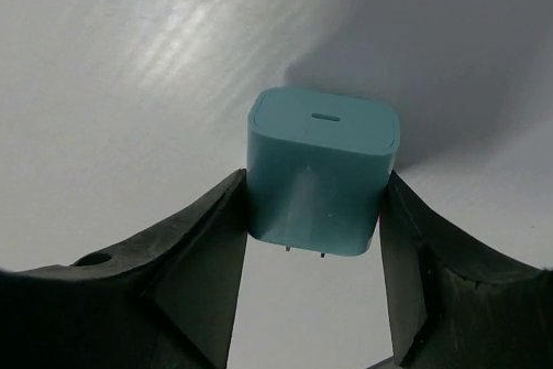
Question: check: width of the teal plug < 2.2 inches? Answer yes or no.
Answer: Yes.

Question: Camera-to-teal plug range (inches)? No need to be exact.
Answer: 4 inches.

